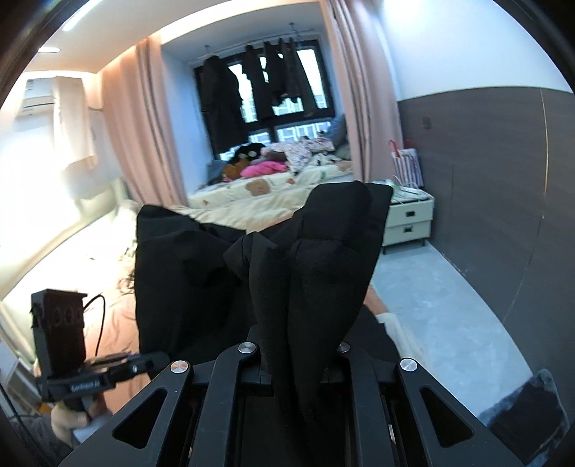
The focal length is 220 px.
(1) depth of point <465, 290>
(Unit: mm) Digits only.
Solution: 963
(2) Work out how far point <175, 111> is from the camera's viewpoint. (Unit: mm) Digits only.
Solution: 1507
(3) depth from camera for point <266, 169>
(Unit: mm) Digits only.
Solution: 1769
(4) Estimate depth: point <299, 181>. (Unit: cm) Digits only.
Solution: 166.6
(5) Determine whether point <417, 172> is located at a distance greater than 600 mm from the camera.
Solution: yes
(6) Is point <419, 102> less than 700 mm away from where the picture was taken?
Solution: no
